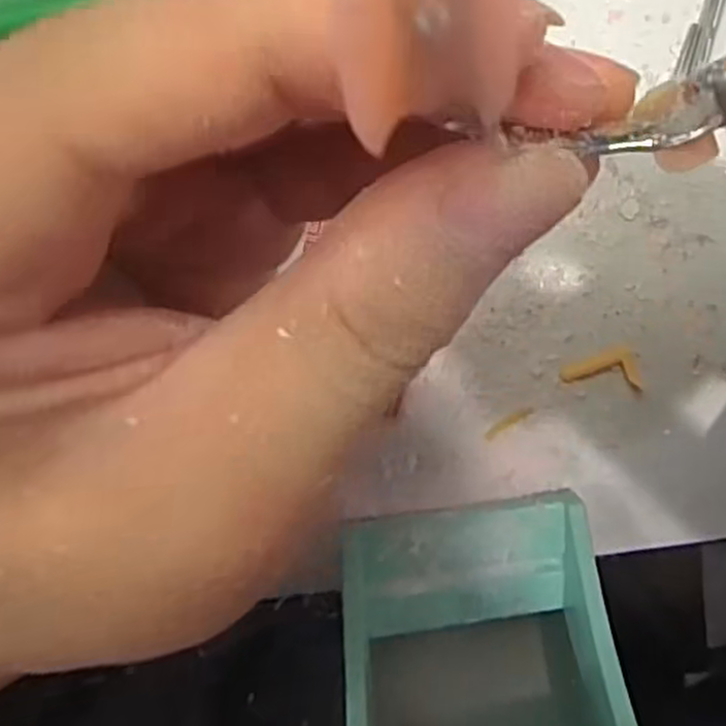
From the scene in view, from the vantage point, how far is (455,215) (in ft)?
0.27

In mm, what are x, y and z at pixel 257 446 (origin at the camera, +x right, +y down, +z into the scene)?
(-11, 9, 93)

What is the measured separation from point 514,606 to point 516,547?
1.9cm

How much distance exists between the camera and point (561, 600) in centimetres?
25.1

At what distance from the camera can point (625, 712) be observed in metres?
0.22

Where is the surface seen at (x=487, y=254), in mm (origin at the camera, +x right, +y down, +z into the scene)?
(14, -12, 83)

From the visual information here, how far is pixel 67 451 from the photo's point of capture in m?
0.10

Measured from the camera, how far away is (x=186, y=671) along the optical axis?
38.9 centimetres

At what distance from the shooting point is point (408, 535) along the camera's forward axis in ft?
0.81

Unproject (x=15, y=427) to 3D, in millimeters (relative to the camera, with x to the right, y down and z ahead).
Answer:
(-37, 6, 94)

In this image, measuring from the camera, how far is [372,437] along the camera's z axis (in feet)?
0.84

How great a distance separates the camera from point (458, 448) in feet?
0.84

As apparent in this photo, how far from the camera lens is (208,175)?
0.11 metres
